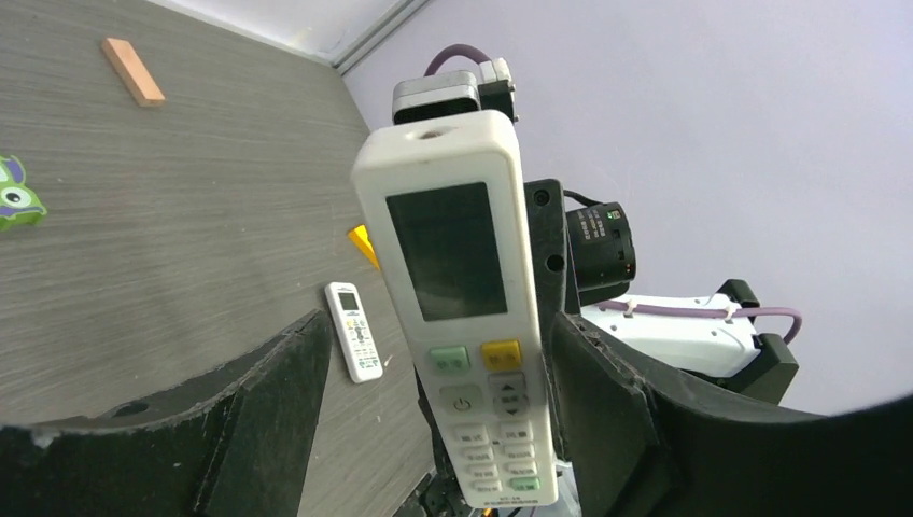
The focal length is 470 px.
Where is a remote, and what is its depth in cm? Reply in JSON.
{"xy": [435, 171], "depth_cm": 9.9}
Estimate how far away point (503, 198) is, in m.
0.103
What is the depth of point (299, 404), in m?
0.111
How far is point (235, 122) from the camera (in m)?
0.621
